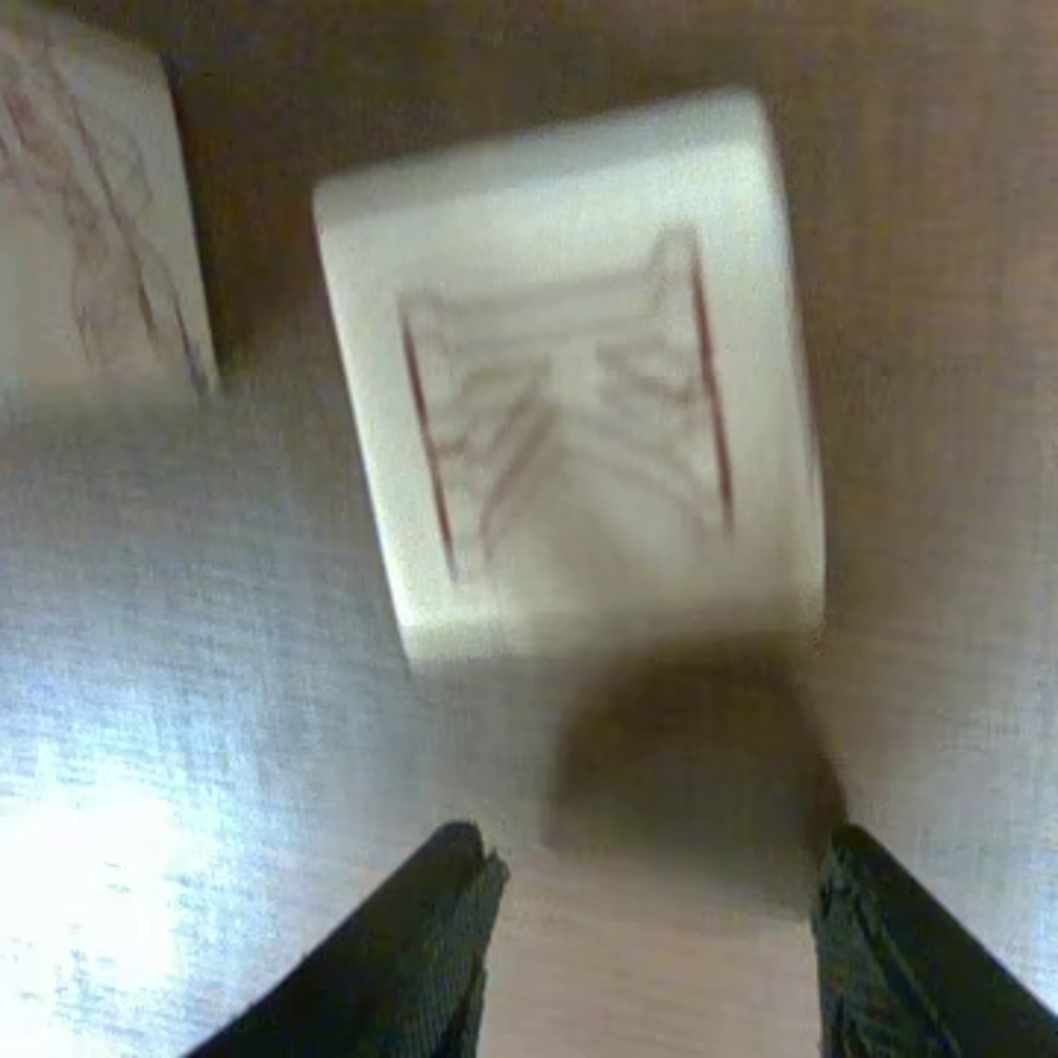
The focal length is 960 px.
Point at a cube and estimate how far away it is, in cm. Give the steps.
Location: (559, 263)
Edges: (362, 444), (800, 356)
Size in pixels = √((800 − 362)² + (444 − 356)²) = 447 px
Actual size ≈ 3.0 cm
Distance from the camera = focal length × actual size / size in pixels = 960 × 3.0 / 447 = 6.4 cm
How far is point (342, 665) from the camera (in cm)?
10.3
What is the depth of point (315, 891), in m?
0.110
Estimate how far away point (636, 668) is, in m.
0.097
